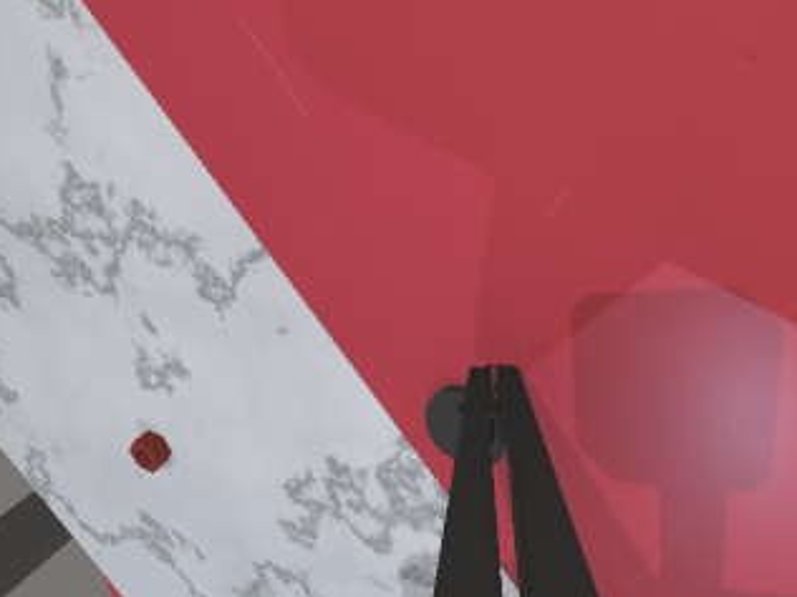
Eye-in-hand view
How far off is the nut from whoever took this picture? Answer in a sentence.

The nut sits 0.236 m from the camera.

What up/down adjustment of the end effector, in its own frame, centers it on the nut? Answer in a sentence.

In the gripper's frame, the nut sits relative to its pointing line, up or down, at 0.076 m down.

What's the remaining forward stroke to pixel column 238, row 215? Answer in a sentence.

The approach depth from the fingertips to pixel column 238, row 215 is about 0.040 m.

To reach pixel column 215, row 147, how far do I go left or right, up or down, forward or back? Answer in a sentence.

I can touch pixel column 215, row 147 with my fingertips by moving 0.074 m left, 0.045 m up and 0.044 m forward.

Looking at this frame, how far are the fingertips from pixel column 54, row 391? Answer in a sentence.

Distance from the claw tips to pixel column 54, row 391 is estimated at 0.204 m.

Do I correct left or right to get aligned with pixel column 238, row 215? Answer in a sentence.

The side of the gripper that pixel column 238, row 215 is on is the left.

